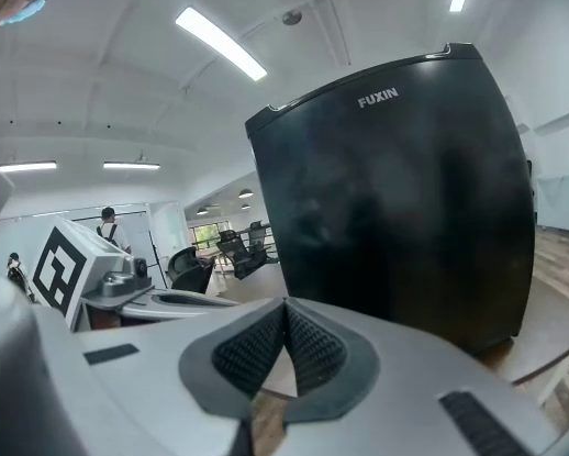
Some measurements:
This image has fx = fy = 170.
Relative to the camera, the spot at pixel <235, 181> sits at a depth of 379.2 cm.
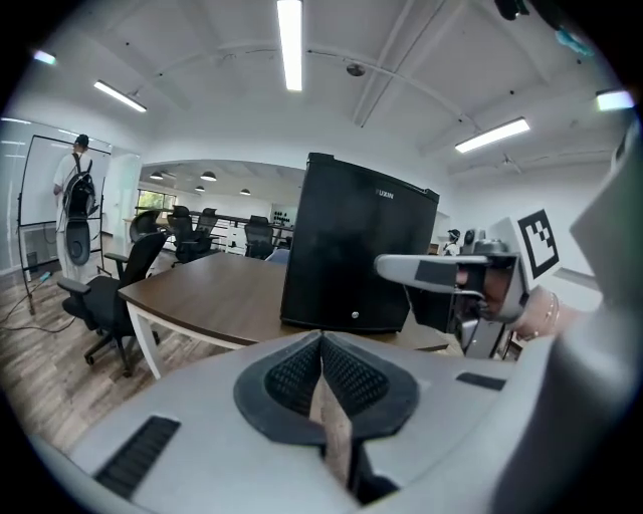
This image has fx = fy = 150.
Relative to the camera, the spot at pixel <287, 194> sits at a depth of 382.4 cm.
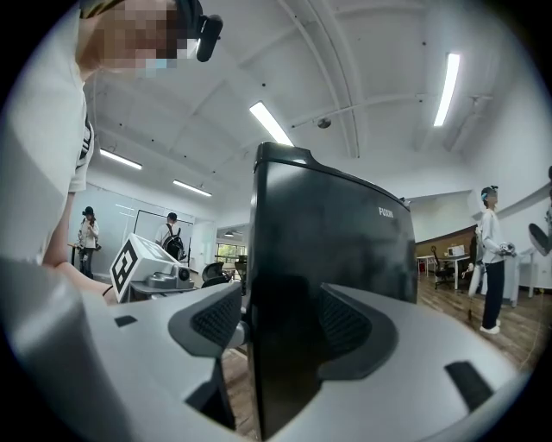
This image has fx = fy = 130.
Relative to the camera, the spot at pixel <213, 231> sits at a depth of 506.5 cm.
